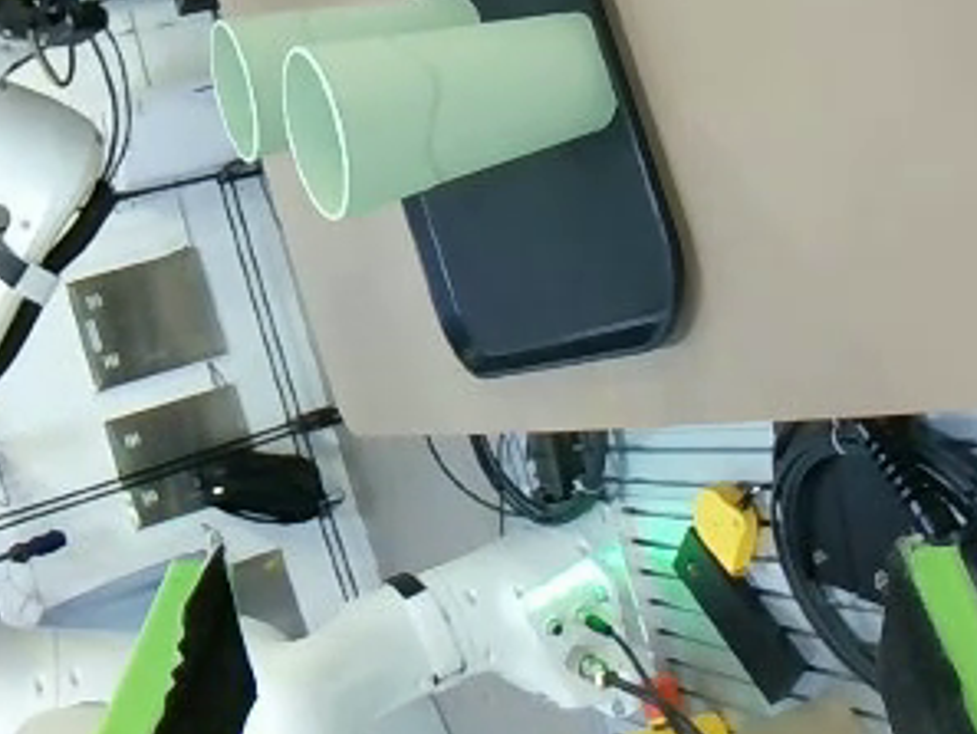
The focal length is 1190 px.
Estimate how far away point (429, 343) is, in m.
0.96
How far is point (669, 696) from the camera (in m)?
1.02
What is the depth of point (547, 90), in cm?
59.3
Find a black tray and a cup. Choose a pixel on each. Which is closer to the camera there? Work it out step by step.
Black tray: pixel (551, 251), depth ≈ 73.2 cm
Cup: pixel (389, 116), depth ≈ 54.6 cm
Depths: 54.6 < 73.2
Closer to the camera: cup
